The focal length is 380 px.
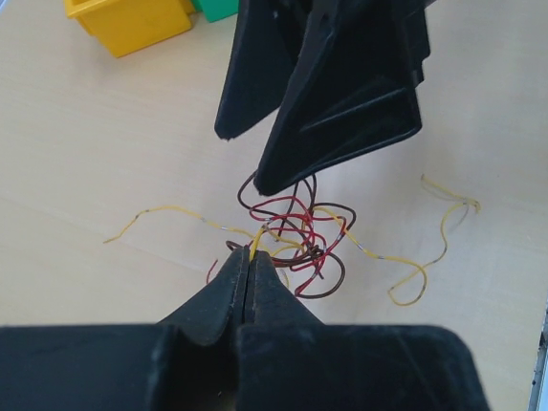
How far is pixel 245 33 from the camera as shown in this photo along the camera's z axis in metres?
0.20

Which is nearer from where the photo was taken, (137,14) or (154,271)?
(154,271)

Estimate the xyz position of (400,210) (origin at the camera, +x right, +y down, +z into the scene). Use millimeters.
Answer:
(113, 5, 337)

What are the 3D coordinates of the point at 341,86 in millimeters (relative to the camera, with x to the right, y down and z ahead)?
(29, -50, 160)

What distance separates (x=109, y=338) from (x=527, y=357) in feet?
1.12

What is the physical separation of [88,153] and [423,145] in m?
0.35

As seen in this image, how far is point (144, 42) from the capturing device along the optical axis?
0.44 m

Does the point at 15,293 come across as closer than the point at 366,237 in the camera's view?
No

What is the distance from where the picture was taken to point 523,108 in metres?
0.35

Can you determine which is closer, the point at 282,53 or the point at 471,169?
the point at 282,53

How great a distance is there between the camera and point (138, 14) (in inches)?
15.84

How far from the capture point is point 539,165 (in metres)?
0.33

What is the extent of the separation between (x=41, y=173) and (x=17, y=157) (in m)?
0.04

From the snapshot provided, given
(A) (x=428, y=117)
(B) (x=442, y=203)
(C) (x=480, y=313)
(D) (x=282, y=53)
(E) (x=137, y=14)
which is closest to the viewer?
(D) (x=282, y=53)

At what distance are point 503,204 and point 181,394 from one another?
0.35 metres

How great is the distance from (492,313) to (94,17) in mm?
470

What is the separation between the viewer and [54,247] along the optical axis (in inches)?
14.90

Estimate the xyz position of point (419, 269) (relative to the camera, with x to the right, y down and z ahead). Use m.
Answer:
(0.123, 0.054, 0.318)

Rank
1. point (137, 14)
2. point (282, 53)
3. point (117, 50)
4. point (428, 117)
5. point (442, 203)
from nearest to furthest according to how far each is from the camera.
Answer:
point (282, 53), point (442, 203), point (428, 117), point (137, 14), point (117, 50)

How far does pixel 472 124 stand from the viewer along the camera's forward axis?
0.35 meters

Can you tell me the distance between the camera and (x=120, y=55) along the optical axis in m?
0.45

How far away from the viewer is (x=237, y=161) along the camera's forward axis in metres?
0.38

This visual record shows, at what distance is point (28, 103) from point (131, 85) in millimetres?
136
